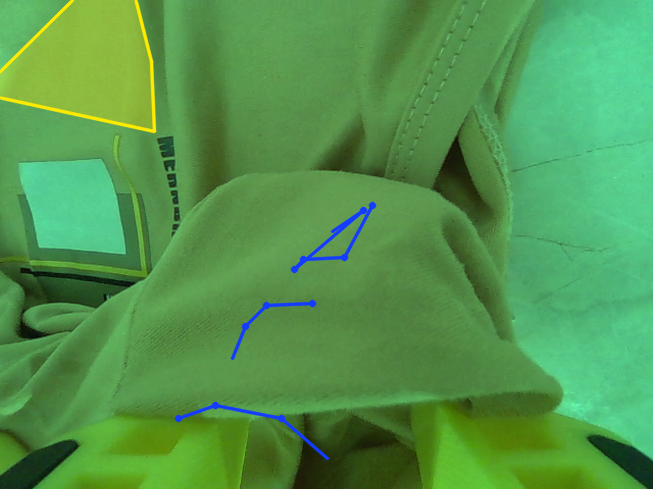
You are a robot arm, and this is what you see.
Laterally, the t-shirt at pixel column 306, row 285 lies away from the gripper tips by 4 mm left.
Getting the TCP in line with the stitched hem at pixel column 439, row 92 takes 25 mm right and 64 mm up.
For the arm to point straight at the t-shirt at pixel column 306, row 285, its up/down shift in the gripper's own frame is 34 mm up.
